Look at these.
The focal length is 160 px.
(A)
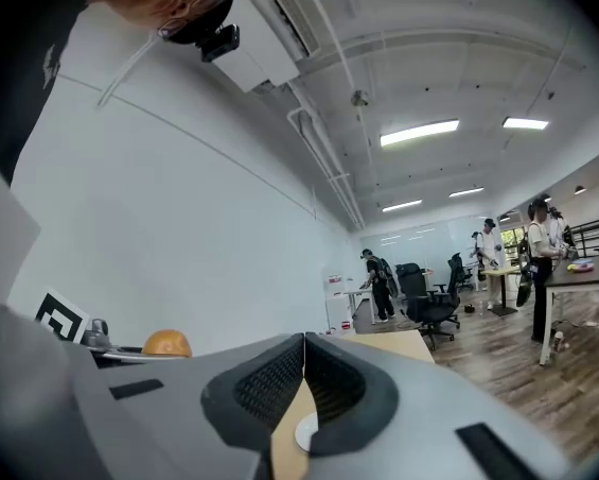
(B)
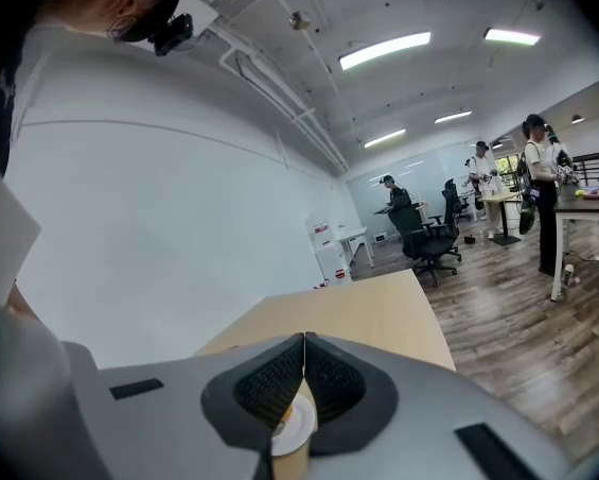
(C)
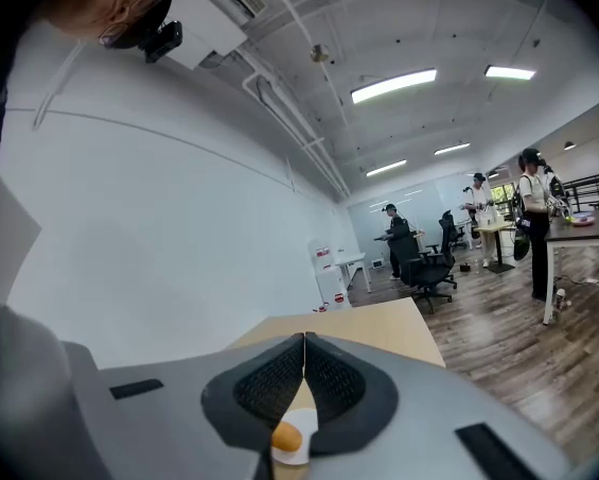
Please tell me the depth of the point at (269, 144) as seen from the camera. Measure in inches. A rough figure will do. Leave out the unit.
79
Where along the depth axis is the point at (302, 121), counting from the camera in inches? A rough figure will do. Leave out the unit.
67
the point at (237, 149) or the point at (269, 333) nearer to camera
point at (269, 333)
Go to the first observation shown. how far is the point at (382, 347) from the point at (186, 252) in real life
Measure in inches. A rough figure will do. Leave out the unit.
43
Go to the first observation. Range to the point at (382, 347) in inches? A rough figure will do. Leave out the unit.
26
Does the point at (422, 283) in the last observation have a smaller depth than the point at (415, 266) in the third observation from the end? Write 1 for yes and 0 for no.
1
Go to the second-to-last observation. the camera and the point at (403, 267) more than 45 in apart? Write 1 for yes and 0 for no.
1
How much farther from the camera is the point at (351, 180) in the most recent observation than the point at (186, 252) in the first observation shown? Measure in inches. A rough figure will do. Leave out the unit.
162
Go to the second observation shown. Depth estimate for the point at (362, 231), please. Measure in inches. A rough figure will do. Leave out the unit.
115
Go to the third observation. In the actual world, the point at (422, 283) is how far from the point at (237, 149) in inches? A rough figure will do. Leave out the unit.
94
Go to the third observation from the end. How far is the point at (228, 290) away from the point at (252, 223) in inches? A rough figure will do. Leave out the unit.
21
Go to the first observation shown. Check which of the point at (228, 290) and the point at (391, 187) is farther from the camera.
point at (391, 187)
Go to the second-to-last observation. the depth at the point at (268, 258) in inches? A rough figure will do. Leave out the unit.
52
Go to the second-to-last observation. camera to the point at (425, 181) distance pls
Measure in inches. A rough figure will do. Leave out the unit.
146
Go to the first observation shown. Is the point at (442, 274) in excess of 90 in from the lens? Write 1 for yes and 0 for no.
1
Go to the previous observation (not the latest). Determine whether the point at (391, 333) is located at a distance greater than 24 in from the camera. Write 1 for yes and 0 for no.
0
